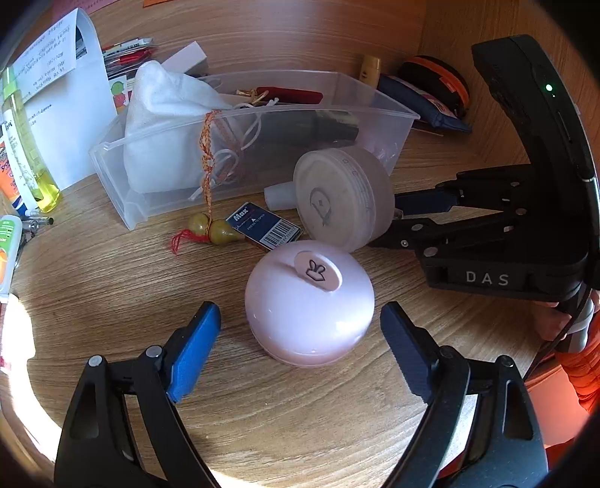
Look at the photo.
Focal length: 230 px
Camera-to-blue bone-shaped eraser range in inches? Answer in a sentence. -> I can't tell, because I don't see any blue bone-shaped eraser.
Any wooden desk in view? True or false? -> true
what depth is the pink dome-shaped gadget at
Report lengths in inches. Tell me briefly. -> Its depth is about 3.4 in.
